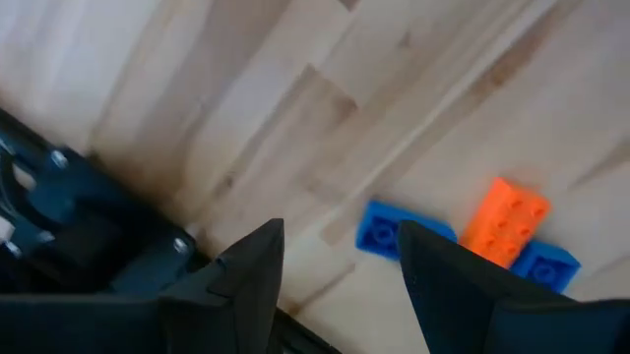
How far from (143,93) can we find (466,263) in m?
0.237

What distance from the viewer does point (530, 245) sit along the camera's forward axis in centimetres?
22.8

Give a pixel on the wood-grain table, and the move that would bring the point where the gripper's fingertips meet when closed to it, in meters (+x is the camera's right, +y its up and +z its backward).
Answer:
(296, 118), offset (-0.025, 0.063, -0.117)

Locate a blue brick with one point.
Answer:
(394,228)

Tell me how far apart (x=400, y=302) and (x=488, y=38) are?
0.217m

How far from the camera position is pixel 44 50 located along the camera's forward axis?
22.3 cm

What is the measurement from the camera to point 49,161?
0.227 metres

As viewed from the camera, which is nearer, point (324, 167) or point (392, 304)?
point (324, 167)

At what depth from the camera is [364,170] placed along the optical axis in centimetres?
23.7

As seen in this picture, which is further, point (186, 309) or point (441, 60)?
point (441, 60)

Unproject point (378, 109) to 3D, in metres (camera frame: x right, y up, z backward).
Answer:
(0.042, 0.049, -0.219)

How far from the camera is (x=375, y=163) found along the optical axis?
0.234m

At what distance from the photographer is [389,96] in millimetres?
216

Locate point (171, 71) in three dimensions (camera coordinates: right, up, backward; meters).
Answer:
(-0.101, 0.076, -0.221)

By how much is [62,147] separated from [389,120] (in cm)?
25.4

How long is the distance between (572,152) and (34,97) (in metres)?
0.392

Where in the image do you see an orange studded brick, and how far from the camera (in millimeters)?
(504, 221), 212 millimeters

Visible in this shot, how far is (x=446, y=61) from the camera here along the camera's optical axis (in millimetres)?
204

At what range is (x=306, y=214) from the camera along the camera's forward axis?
0.836 ft

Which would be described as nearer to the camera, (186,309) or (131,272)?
(186,309)
